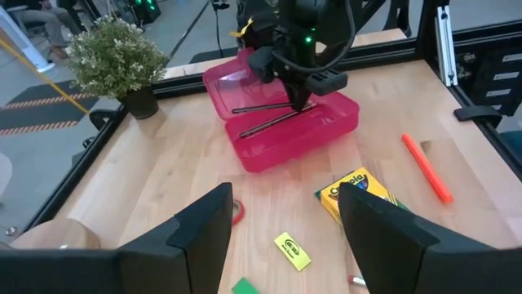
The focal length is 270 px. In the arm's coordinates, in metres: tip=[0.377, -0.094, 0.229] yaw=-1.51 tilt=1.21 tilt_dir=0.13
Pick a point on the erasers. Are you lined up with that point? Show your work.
Erasers: at (292, 250)
Spot straight below the gripper: below the image
Error right in the image ≈ -0.015 m
Error up in the image ≈ 0.094 m
Image right, in the arm's axes = (cos(yaw), sin(yaw)) = (cos(-1.51), sin(-1.51)) = (0.061, -0.998)
Image up, in the arm's axes = (-sin(yaw), cos(yaw)) = (0.998, 0.061)
Move = error right × image right + error up × image up = -0.015 × (0.061, -0.998) + 0.094 × (0.998, 0.061) = (0.093, 0.021) m
Target = tip + move = (0.377, -0.094) + (0.093, 0.021) = (0.470, -0.073) m
Distance to move = √(0.093² + 0.021²) = 0.095 m
Lined up (within 0.02 m)? 0.095 ≥ 0.02, so no
